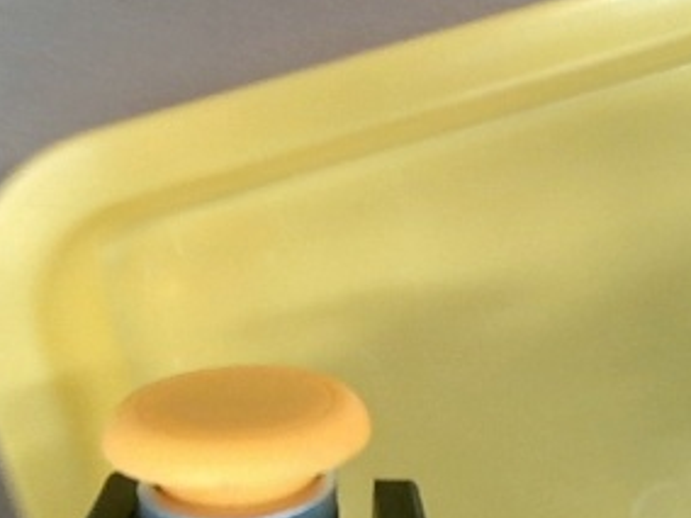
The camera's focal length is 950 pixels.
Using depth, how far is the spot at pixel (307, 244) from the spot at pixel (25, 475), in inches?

3.0 in

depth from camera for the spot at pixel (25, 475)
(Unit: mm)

187 mm

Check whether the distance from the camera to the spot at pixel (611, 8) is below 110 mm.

No

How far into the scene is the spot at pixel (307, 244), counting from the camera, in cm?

21.4 cm

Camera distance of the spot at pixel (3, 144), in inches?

7.9 in

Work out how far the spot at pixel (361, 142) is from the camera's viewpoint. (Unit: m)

0.208 m

